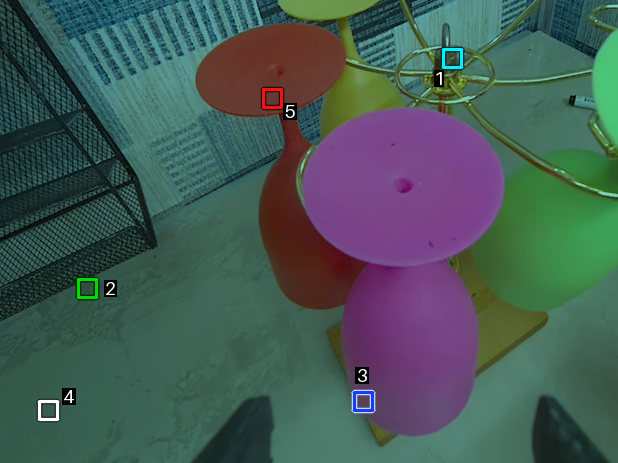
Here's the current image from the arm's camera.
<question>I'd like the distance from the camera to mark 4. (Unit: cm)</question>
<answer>Around 55.0 centimeters</answer>
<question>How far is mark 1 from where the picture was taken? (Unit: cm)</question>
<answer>Around 22.0 centimeters</answer>
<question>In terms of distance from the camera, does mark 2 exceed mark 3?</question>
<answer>Yes</answer>
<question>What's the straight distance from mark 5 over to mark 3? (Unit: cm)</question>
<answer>Around 16.9 centimeters</answer>
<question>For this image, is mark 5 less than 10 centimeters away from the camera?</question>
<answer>No</answer>
